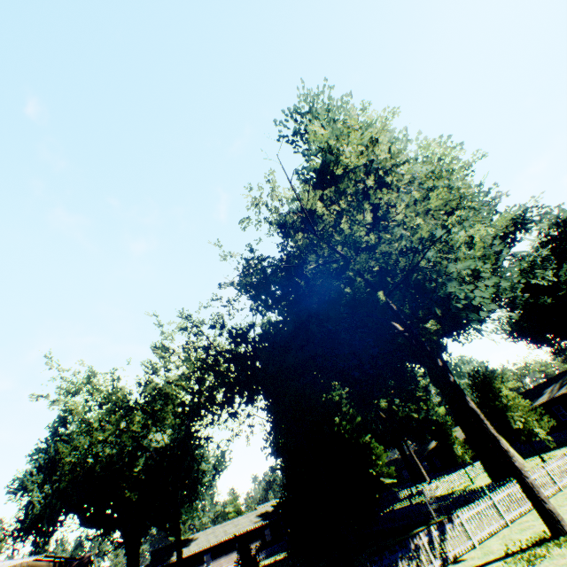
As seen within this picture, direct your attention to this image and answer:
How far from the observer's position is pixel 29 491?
34.3 meters

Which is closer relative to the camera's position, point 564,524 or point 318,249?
point 564,524

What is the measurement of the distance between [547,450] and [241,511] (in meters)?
61.9

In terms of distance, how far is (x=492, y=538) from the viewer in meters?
13.1

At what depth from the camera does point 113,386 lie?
29.1 m

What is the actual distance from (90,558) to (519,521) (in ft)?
230

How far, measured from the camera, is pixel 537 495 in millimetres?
10969

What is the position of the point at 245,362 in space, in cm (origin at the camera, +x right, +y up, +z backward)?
(-278, -586, -2095)

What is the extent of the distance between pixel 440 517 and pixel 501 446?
14.5 m

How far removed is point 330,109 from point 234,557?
64.0m

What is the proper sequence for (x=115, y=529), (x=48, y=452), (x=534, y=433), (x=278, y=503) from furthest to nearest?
(x=48, y=452) > (x=115, y=529) > (x=278, y=503) > (x=534, y=433)

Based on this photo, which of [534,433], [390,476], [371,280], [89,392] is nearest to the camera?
[371,280]

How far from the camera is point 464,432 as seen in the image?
25641 millimetres

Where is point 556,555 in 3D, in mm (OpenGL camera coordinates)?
(8872, -8844, -9203)

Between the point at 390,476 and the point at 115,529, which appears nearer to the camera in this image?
the point at 115,529

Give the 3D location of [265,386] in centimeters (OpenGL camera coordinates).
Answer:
(-138, -783, -2150)

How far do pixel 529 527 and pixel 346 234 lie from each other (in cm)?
1558

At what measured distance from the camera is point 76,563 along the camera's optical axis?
49938mm

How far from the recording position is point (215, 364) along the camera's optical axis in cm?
2100

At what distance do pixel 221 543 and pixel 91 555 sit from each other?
2617 cm

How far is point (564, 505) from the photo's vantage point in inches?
528

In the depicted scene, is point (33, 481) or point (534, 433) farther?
point (33, 481)

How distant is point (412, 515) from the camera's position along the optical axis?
23.8 meters
